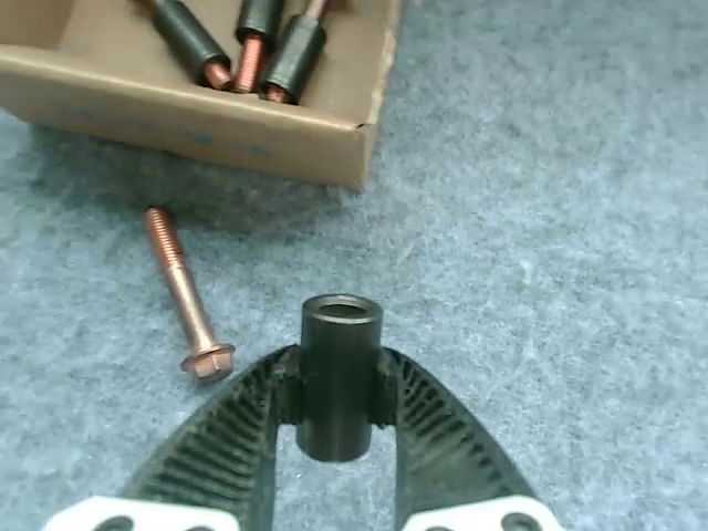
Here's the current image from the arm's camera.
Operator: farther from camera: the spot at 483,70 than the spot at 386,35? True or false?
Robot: true
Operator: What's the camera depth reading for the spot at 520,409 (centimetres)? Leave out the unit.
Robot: 18.9
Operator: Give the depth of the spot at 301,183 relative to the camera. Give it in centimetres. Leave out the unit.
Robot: 21.0
